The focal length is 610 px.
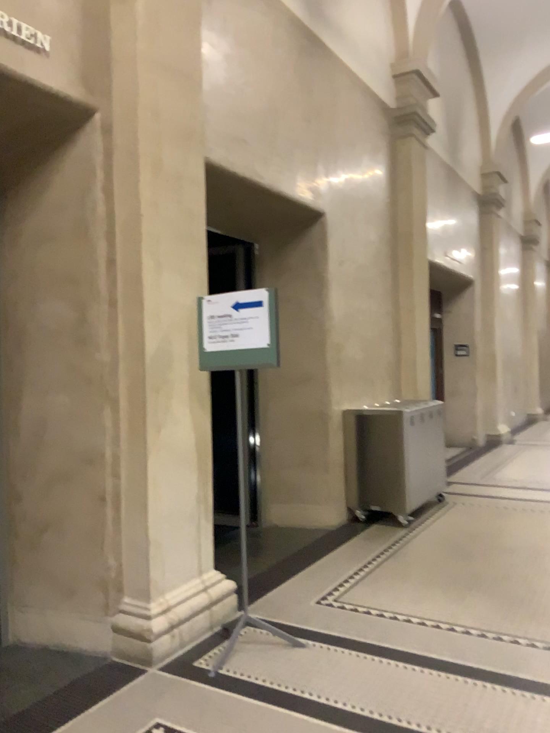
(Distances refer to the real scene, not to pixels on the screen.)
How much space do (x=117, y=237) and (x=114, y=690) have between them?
6.96 ft

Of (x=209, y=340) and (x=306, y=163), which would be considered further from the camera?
(x=306, y=163)

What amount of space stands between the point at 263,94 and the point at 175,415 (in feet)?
8.39

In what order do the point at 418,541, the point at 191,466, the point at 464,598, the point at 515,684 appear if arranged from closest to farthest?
the point at 515,684
the point at 191,466
the point at 464,598
the point at 418,541

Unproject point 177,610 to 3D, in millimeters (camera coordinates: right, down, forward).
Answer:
(-502, 1253, 3104)

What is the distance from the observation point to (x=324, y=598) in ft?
12.1

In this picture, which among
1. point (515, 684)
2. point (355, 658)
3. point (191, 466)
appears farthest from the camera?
point (191, 466)

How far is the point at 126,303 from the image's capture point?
3.08 meters

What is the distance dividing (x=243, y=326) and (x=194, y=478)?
92cm

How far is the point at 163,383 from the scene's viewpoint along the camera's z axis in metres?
3.18

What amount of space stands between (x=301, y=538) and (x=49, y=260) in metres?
3.03

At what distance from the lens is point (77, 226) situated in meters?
3.09

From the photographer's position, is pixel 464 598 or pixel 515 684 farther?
pixel 464 598

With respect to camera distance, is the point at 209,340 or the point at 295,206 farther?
the point at 295,206

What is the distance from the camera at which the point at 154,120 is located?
3152 millimetres

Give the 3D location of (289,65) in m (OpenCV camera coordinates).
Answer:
(0.10, -2.35, 4.78)

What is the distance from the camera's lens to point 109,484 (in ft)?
10.1

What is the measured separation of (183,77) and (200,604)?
282 cm

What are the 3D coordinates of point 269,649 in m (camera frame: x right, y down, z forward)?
(-0.03, 1.42, 3.03)

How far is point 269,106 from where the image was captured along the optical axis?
4488mm

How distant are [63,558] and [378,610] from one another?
1762 millimetres

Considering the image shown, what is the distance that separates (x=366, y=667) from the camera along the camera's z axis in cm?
283

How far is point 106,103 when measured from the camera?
3080 mm
